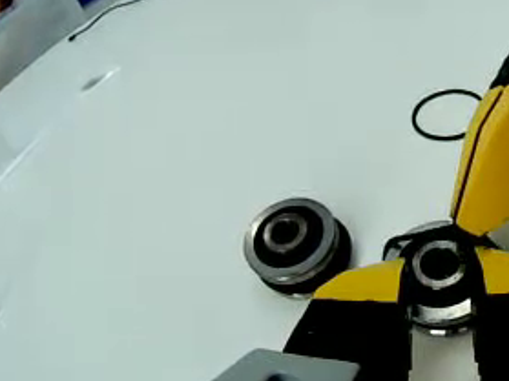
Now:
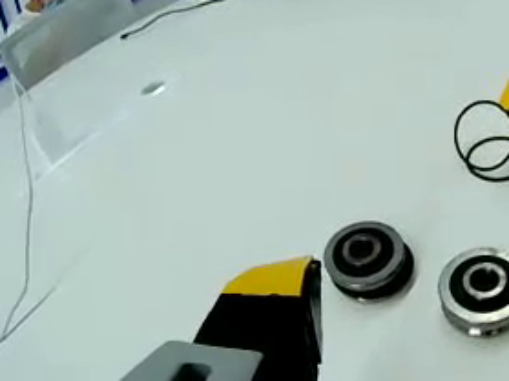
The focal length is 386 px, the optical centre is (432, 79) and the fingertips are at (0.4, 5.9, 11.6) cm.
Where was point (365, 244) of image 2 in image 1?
[290, 226]
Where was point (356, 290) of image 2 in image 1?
[285, 284]
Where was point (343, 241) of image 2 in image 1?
[266, 223]
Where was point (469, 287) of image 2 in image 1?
[422, 274]
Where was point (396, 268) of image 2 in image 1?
[328, 255]
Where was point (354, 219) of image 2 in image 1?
[284, 197]
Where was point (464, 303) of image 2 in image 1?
[419, 295]
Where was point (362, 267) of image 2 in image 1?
[286, 254]
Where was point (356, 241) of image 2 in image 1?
[279, 223]
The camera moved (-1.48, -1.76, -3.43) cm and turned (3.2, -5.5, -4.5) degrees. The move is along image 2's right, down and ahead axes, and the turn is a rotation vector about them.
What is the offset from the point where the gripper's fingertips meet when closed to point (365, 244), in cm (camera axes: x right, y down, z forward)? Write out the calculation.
Match in image 1: (290, 226)
Lens distortion: too large to triangulate
Estimated depth ≈ 17.8 cm
Right of the camera ≈ -3.3 cm
Down from the camera ≈ 8.2 cm
From the fingertips = (right, down, depth) − fingertips = (-3.3, 8.2, 17.8) − (0.4, 5.9, 11.6) = (-3.7, 2.3, 6.2) cm
Would the fingertips close on that exact spot? no
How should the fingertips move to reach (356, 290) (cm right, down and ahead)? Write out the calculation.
Match in image 1: (285, 284)
Lens distortion: too large to triangulate
Estimated depth ≈ 15.8 cm
Right of the camera ≈ -3.5 cm
Down from the camera ≈ 9.8 cm
From the fingertips = (right, down, depth) − fingertips = (-3.5, 9.8, 15.8) − (0.4, 5.9, 11.6) = (-3.9, 3.9, 4.2) cm
Would the fingertips close on that exact spot? no
